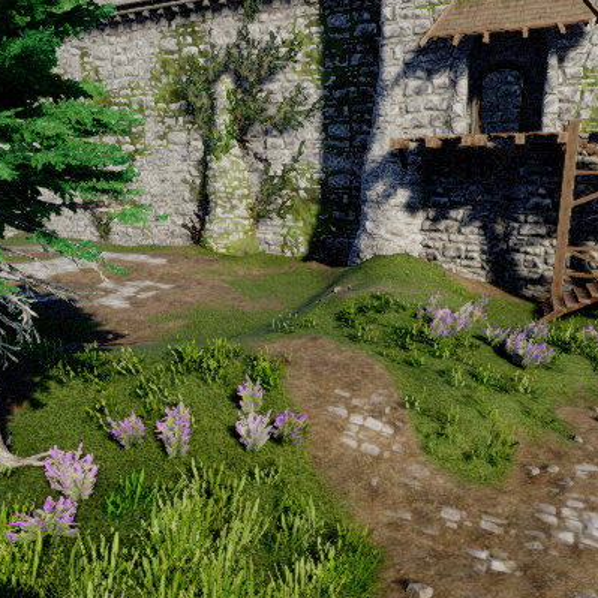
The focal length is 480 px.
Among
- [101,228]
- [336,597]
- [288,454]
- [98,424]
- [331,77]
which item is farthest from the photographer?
[101,228]

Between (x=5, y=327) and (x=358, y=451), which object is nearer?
(x=358, y=451)

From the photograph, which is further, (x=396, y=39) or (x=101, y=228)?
(x=101, y=228)

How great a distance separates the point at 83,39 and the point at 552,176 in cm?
2746

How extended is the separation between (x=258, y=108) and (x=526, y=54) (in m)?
12.9

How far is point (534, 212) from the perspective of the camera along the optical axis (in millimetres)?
18282

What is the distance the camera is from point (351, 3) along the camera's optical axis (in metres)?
22.2

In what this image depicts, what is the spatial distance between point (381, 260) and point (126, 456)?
1388 centimetres

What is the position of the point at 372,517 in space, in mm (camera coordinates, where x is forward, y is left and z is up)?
(7021, -1074, -3163)

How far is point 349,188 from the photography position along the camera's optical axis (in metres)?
24.3

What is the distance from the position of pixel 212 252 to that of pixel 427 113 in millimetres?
13525

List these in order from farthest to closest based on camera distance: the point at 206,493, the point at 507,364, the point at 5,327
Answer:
the point at 5,327 > the point at 507,364 > the point at 206,493

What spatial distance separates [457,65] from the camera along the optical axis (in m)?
18.3

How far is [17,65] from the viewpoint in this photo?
20.3 ft

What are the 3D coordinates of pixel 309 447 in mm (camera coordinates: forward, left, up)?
(8379, -192, -2553)

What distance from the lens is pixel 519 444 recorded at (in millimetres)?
8503

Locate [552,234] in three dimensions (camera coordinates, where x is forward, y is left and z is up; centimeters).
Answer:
(1802, -973, 250)

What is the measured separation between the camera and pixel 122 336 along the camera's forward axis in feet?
50.4

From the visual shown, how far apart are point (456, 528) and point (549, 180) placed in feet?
50.8

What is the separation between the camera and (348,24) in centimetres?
2244

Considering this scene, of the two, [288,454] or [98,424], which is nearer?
[288,454]

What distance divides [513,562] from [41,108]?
917cm

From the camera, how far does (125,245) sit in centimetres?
3139
